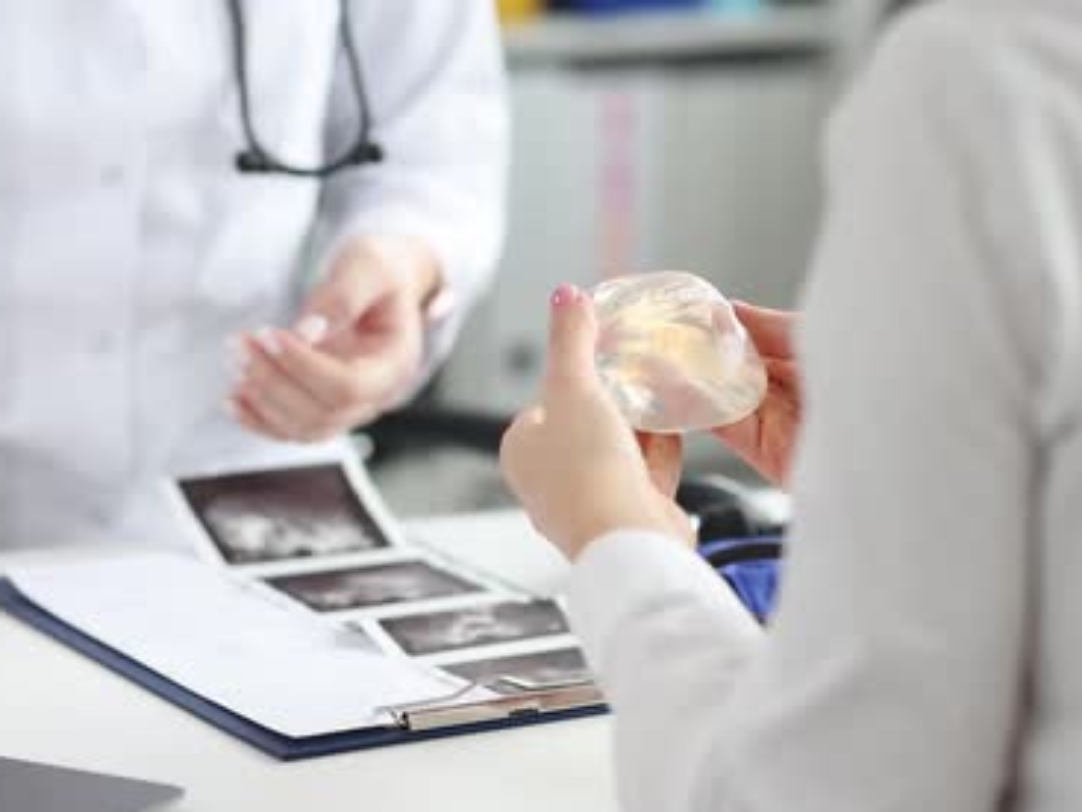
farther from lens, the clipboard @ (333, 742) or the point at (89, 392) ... point at (89, 392)
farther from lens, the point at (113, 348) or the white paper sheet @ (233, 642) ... point at (113, 348)
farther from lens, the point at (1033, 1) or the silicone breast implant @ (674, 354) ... silicone breast implant @ (674, 354)
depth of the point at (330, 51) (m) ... 2.54
